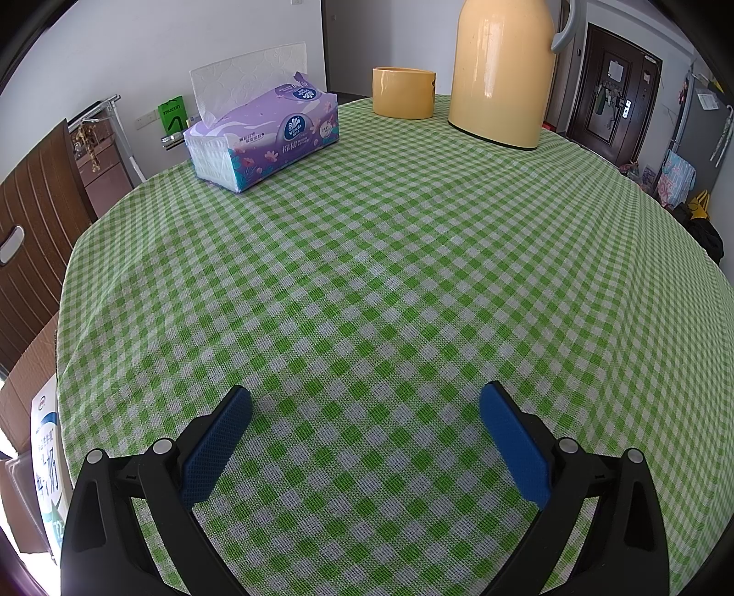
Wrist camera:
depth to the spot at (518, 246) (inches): 6.7
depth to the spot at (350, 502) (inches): 3.5
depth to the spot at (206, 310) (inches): 5.6
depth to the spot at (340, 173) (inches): 8.7
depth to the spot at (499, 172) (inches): 9.1
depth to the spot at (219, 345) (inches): 5.1
